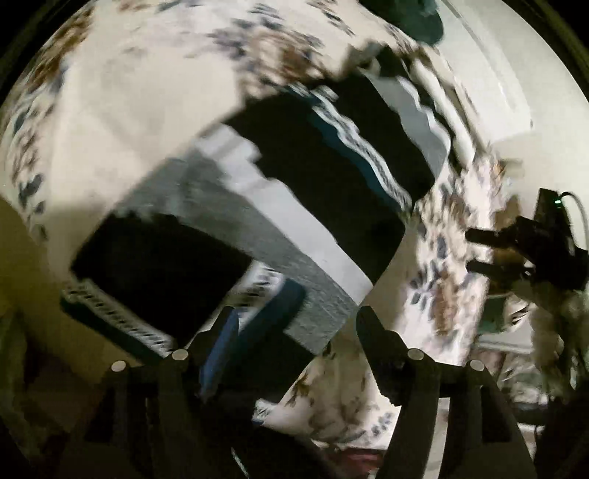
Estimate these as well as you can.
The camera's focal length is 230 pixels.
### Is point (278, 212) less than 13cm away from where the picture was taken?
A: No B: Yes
A

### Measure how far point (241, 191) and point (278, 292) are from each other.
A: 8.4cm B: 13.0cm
A

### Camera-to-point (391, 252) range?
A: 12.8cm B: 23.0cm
B

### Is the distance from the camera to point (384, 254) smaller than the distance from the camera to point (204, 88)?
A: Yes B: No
B

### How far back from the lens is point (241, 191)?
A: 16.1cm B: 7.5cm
A

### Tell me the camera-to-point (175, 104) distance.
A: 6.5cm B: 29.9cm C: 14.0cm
C

